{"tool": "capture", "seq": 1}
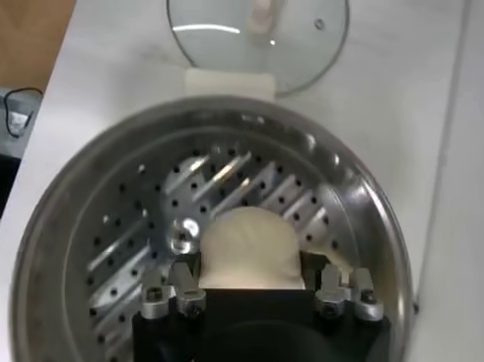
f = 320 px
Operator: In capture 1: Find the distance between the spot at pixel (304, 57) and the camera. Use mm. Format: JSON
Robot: {"result_mm": 498}
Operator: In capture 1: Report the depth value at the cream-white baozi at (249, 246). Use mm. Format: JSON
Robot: {"result_mm": 220}
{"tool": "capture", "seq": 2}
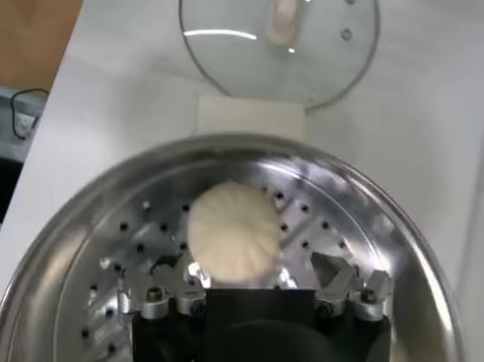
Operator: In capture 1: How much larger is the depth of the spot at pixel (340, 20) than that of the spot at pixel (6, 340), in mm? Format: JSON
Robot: {"result_mm": 100}
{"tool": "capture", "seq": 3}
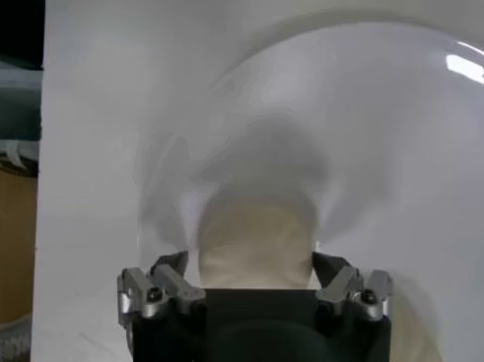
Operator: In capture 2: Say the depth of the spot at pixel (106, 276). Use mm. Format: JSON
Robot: {"result_mm": 261}
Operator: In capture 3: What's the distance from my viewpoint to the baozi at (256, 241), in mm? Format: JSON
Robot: {"result_mm": 248}
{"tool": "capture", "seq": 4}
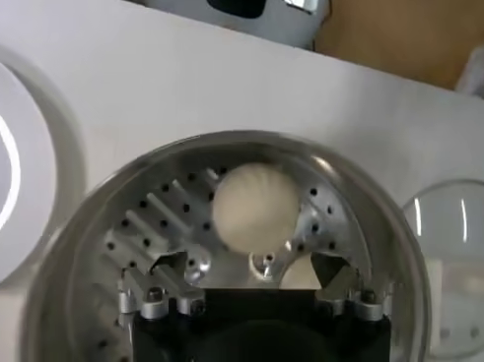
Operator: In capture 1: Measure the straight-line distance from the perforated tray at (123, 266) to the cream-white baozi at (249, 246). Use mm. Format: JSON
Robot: {"result_mm": 142}
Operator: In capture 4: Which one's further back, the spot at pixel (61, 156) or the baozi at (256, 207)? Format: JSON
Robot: {"result": "spot at pixel (61, 156)"}
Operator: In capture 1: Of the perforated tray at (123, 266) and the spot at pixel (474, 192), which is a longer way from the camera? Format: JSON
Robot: {"result": "spot at pixel (474, 192)"}
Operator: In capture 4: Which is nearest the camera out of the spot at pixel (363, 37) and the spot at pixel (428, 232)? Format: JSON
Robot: {"result": "spot at pixel (428, 232)"}
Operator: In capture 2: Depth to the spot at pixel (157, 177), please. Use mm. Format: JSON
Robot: {"result_mm": 268}
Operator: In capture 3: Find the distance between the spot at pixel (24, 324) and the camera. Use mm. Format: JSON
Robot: {"result_mm": 1006}
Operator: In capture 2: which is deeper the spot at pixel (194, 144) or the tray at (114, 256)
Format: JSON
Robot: {"result": "tray at (114, 256)"}
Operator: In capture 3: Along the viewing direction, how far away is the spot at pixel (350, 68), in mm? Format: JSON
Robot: {"result_mm": 227}
